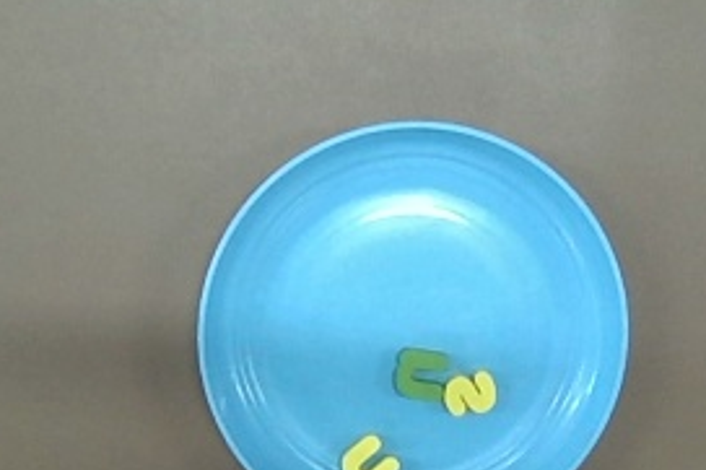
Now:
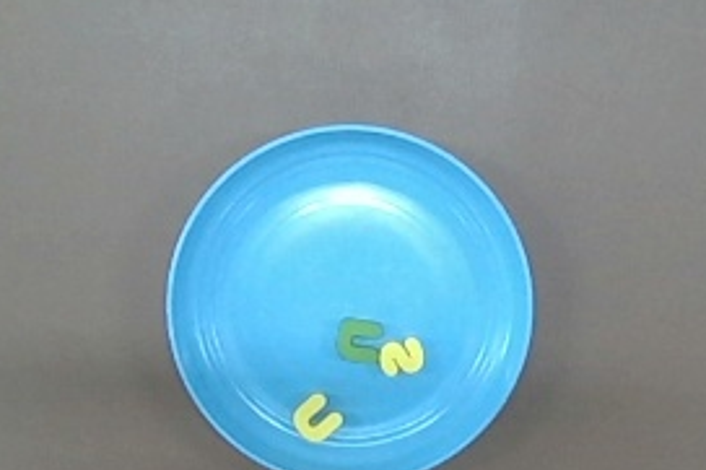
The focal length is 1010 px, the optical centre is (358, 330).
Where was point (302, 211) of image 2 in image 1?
[359, 221]
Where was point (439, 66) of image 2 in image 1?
[523, 54]
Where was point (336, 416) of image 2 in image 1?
[391, 462]
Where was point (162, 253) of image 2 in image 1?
[191, 266]
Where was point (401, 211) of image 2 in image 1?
[473, 224]
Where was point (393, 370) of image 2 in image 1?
[460, 408]
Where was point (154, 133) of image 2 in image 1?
[185, 125]
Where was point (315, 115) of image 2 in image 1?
[376, 108]
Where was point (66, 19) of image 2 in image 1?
out of view
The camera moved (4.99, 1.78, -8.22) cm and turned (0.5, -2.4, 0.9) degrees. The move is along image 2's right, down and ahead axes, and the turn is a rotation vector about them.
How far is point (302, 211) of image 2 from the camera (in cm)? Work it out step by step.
In image 1: (359, 221)
Lens distortion: small
Without the rotation = (359, 221) rotated by (-0.5, 2.4, -0.9) degrees = (400, 229)
Parallax in x = 400 - 302 = 98 px
Pixels from centre = 400 - 358 = 42 px
Depth = (focal length · move right - pixels from centre · move ahead) / parallax = (1010 · 4.99 - 42 · (-8.22)) / 98 = (5039.9 - (-345.24)) / 98 = 5385.14 / 98 = 55.0 cm
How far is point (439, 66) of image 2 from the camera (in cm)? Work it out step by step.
In image 1: (523, 54)
Lens distortion: small
Without the rotation = (523, 54) rotated by (-0.5, 2.4, -0.9) degrees = (562, 58)
Parallax in x = 562 - 439 = 123 px
Pixels from centre = 562 - 358 = 204 px
Depth = (focal length · move right - pixels from centre · move ahead) / parallax = (1010 · 4.99 - 204 · (-8.22)) / 123 = (5039.9 - (-1676.88)) / 123 = 6716.78 / 123 = 54.6 cm
